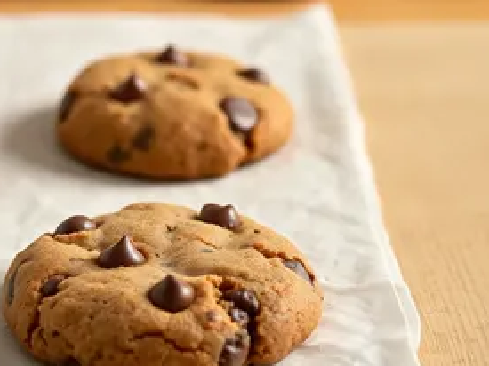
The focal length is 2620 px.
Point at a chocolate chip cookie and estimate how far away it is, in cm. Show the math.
Position in the image: (160, 295)
Endpoints: (4, 299), (320, 295)
Apparent size = √((320 - 4)² + (299 - 295)²) = 316 px
Physical size ≈ 7.5 cm
Depth = focal length · physical size / apparent size = 2620 · 7.5 / 316 = 62.2 cm
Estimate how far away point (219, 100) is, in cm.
72.0
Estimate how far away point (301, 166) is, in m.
0.71
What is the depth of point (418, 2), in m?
0.82
